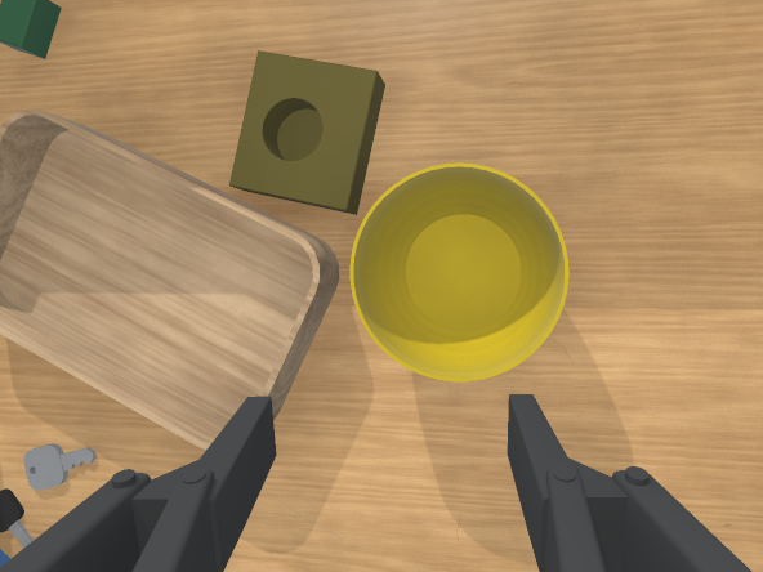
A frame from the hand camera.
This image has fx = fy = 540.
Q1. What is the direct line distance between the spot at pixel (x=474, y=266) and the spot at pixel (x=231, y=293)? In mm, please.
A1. ~125 millimeters.

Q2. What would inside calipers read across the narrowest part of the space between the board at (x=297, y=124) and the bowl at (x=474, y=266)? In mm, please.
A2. ~21 millimeters.

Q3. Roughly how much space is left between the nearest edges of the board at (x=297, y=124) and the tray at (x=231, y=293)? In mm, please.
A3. ~5 millimeters.

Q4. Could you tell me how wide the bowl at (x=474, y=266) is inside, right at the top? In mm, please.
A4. ~84 millimeters.

